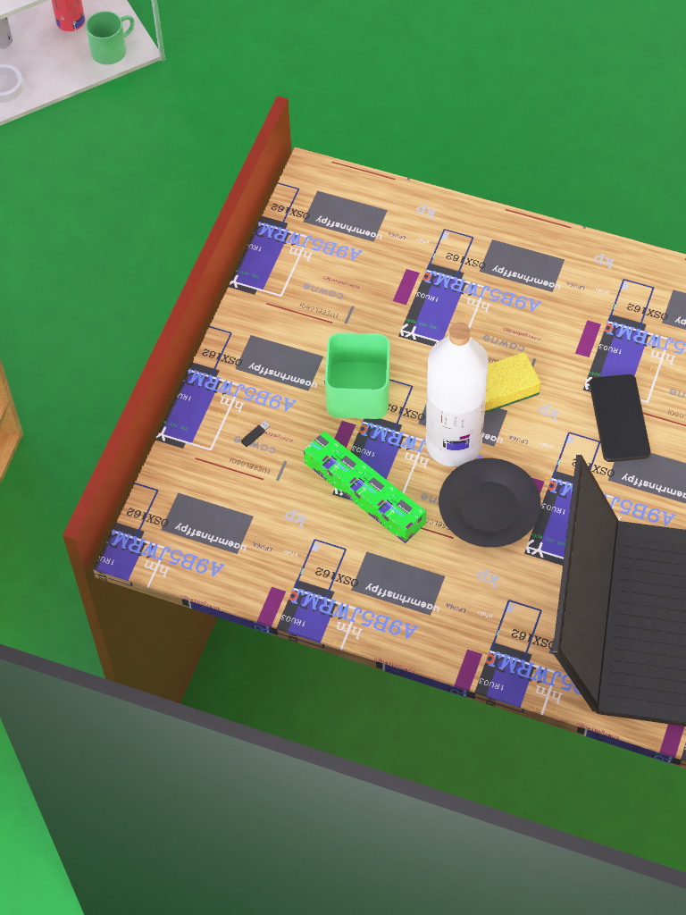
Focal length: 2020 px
What distance is there between the plate at (489, 502) and the USB stick at (255, 433)?
1) 0.2 m
2) 0.4 m
Answer:
2
What's the depth to the phone at (619, 417)?
1) 2.0 m
2) 3.2 m
Answer:
2
Judging from the image, how far is the phone at (619, 417) from the spot at pixel (662, 632)?
1) 0.7 m
2) 1.4 m
3) 0.4 m
Answer:
3
